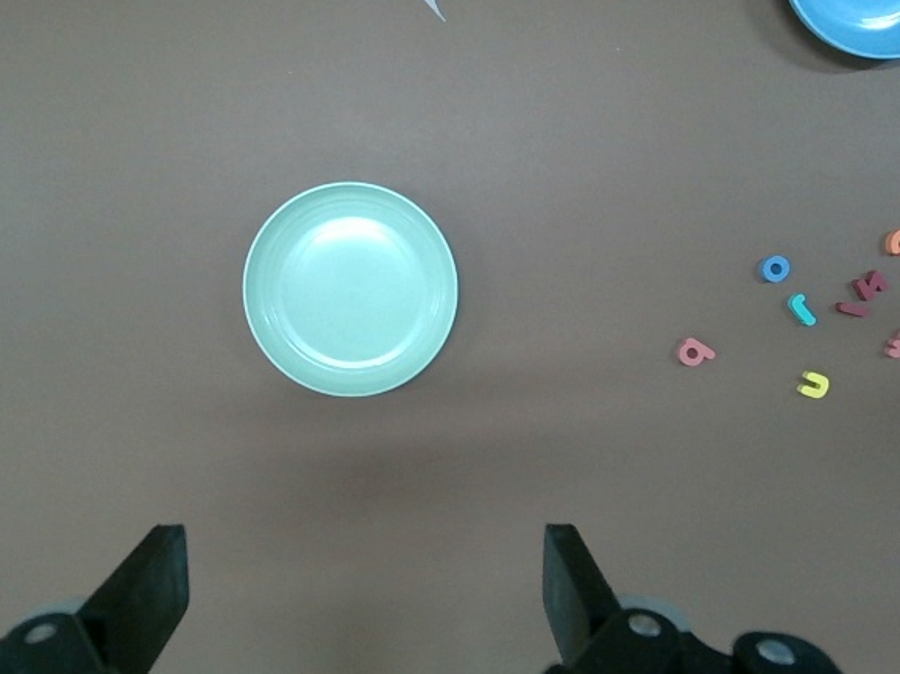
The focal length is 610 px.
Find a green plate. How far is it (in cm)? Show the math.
Location: (348, 289)
Edge pixels: (242, 290), (457, 290)
Span in the image = 457 - 242 = 215 px
Physical span ~ 19.7 cm
Depth = focal length * physical span / span in the image = 610 * 19.7 / 215 = 55.9 cm
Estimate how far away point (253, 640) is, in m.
0.616
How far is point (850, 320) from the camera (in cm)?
58.0
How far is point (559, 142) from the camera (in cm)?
56.4
